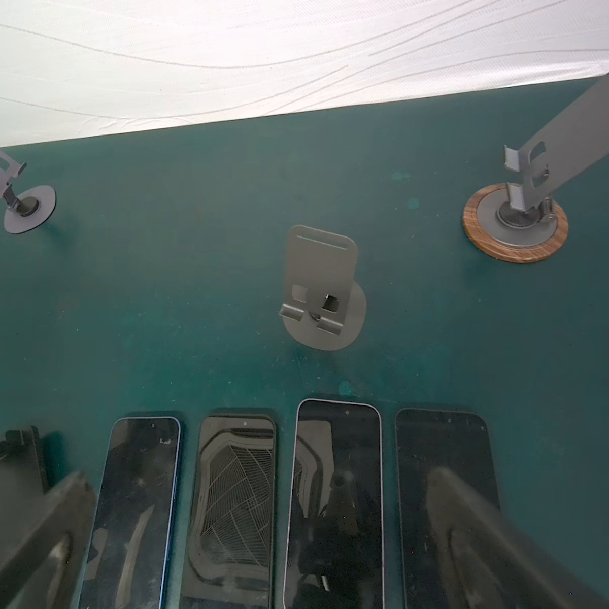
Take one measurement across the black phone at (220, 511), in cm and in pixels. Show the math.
Actual span ≈ 7.0 cm
Endpoints: (192, 510), (273, 513)
Span in the image = √((273 - 192)² + (513 - 510)²) = 81 px
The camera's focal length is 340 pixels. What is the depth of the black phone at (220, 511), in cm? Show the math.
Distance = focal length × actual span / span in the image = 340 × 7.0 / 81 = 29.4 cm
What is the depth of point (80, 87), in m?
0.53
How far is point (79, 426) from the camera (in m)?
0.35
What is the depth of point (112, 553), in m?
0.29
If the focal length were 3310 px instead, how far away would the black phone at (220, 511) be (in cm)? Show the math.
Distance = focal length × actual span / span in the image = 3310 × 7.0 / 81 = 286.0 cm
